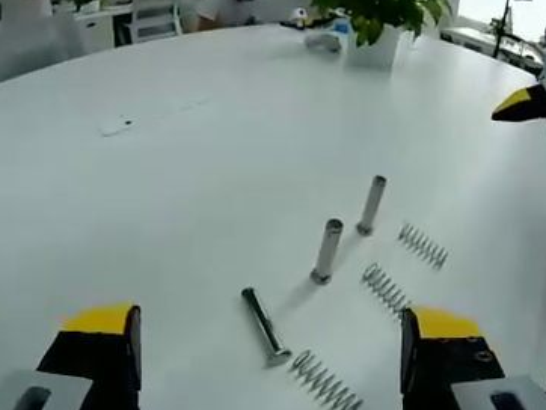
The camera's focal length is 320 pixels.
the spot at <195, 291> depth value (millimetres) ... 232
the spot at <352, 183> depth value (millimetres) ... 353
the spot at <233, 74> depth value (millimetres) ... 644
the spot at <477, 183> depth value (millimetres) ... 365
